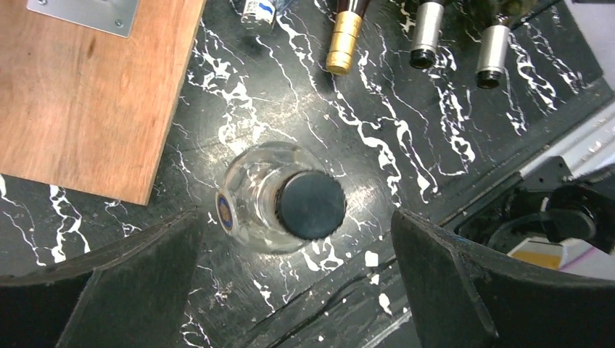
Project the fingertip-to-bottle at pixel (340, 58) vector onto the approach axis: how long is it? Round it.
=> 24 cm.
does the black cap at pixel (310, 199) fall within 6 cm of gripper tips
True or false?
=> True.
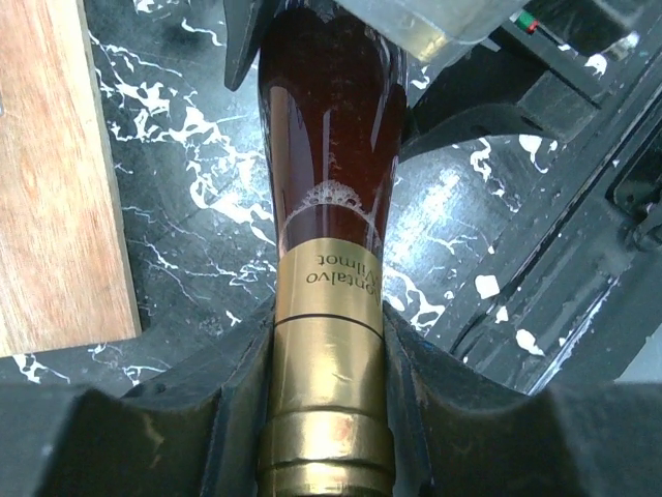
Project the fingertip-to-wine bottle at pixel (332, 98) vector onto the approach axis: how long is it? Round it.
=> 6 cm.
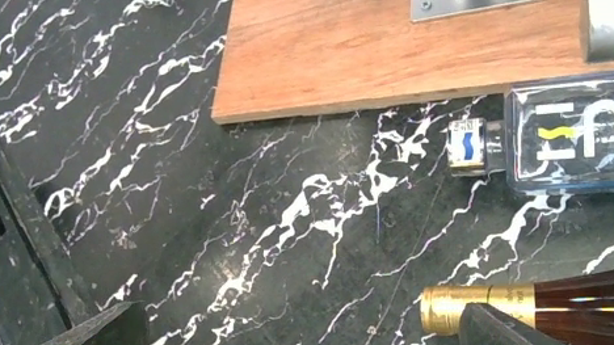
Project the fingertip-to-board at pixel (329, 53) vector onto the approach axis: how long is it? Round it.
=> 33 cm.
